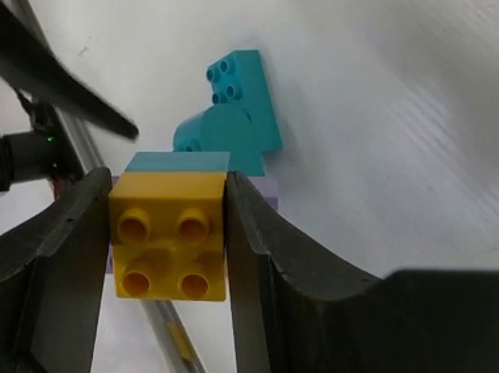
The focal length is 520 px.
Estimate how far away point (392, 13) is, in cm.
24.0
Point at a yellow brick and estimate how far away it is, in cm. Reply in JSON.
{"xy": [166, 215], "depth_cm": 13.5}
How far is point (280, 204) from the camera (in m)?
0.32
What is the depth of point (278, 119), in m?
0.31
